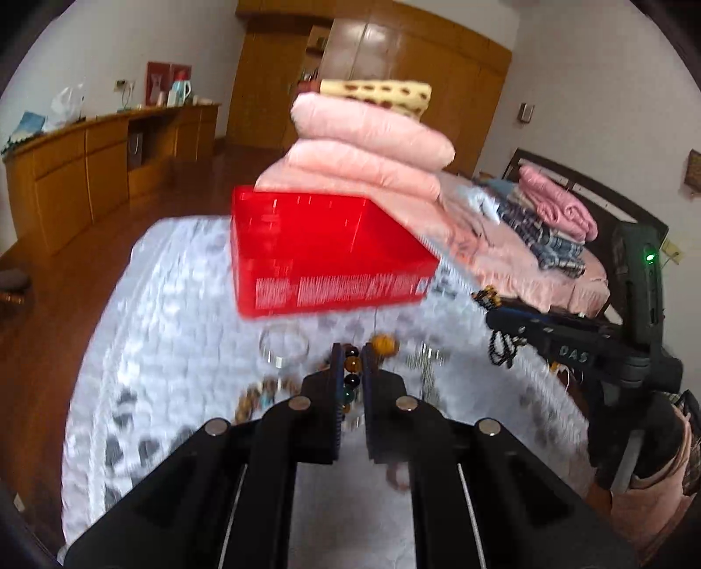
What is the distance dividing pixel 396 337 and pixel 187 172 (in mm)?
2520

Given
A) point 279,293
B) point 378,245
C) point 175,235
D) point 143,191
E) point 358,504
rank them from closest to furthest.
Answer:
point 358,504
point 279,293
point 175,235
point 378,245
point 143,191

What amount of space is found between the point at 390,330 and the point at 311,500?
20.6cm

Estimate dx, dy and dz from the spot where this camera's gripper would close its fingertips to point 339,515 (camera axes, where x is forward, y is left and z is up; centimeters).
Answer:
(0.7, 0.9, -12.3)

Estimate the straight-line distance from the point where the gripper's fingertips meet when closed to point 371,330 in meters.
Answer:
0.173

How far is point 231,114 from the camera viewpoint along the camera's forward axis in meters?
3.131

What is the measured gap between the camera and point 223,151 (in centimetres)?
284.0

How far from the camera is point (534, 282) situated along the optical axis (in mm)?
987

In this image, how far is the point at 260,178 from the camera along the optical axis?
0.822 metres

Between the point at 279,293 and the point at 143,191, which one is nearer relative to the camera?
the point at 279,293

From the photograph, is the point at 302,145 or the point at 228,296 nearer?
the point at 228,296

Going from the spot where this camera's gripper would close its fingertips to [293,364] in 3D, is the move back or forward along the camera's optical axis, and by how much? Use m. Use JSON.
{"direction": "forward", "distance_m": 0.108}

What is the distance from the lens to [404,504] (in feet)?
0.497

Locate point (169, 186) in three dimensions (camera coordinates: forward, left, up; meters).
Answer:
(1.644, 1.427, 0.794)

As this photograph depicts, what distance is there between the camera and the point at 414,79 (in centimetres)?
254.3

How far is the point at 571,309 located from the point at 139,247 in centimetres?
167.2

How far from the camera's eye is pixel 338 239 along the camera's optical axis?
0.466 metres

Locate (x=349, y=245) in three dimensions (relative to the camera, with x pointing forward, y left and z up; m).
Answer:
(0.457, 0.004, 0.072)

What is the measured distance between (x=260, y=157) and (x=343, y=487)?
3399mm

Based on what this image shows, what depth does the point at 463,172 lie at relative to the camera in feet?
10.592

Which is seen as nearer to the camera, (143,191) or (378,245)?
(378,245)

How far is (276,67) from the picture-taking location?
2.743 meters

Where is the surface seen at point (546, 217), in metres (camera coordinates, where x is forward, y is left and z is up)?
(0.909, -0.832, 0.302)

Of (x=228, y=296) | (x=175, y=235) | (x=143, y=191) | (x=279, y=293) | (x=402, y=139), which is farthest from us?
(x=143, y=191)

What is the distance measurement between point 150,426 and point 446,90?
384.1cm

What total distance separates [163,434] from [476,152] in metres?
4.001

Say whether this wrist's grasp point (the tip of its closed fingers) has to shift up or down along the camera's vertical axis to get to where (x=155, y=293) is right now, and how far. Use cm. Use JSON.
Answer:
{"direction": "up", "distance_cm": 2.8}
